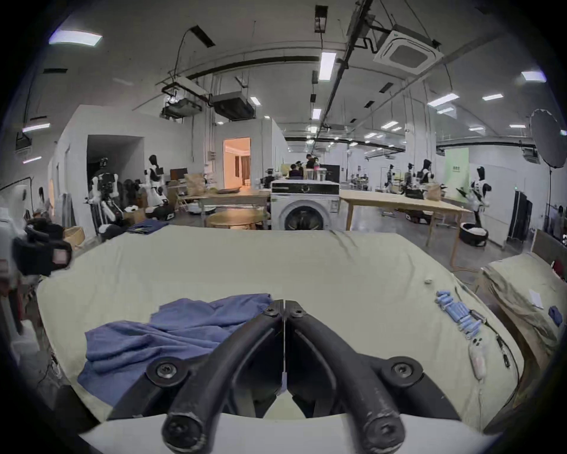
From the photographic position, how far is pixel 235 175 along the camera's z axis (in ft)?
21.830

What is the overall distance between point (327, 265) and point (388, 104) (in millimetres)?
8176

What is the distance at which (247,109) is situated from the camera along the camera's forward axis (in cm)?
491.6

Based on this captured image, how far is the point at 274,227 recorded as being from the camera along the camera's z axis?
1506mm

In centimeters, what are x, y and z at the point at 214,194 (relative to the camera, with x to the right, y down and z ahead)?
(-70.5, -33.4, 162.5)

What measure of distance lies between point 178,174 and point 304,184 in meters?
5.089

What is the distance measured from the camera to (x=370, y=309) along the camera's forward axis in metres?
0.395

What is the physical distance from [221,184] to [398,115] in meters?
8.241

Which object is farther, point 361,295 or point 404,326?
point 361,295

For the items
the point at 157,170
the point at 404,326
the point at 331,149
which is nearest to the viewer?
the point at 404,326

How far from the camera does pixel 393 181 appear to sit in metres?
5.295

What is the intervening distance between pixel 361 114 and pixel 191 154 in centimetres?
796.0

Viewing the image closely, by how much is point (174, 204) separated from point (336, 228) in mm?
4352

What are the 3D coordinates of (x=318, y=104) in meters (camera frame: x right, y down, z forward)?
(1.684, -5.890, 6.659)

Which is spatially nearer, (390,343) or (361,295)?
(390,343)

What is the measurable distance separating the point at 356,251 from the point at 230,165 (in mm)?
6773

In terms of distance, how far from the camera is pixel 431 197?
1.670 m

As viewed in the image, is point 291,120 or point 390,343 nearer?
point 390,343

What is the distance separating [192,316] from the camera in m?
0.347

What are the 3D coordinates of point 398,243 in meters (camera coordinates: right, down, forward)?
(0.655, 0.092, 0.818)

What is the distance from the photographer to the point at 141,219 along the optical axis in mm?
2501

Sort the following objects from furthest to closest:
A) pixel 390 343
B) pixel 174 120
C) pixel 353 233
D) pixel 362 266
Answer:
pixel 174 120, pixel 353 233, pixel 362 266, pixel 390 343

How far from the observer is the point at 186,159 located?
17.212ft
